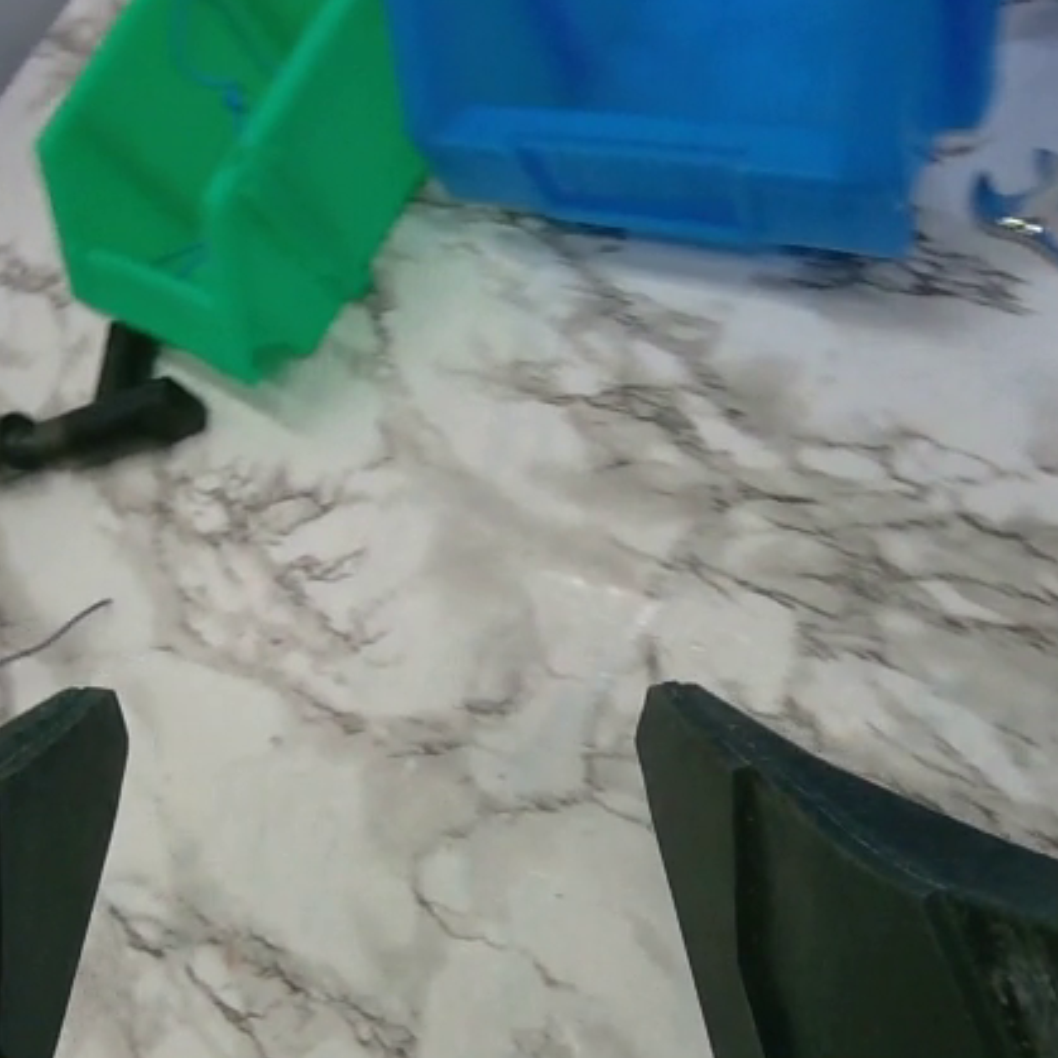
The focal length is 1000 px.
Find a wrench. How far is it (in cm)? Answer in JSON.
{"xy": [1046, 218], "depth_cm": 26.4}
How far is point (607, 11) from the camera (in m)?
0.352
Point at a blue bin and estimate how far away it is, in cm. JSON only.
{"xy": [753, 104], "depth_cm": 31.9}
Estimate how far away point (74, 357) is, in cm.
45.6
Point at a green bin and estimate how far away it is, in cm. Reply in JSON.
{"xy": [231, 165], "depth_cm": 31.7}
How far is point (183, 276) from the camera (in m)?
0.428
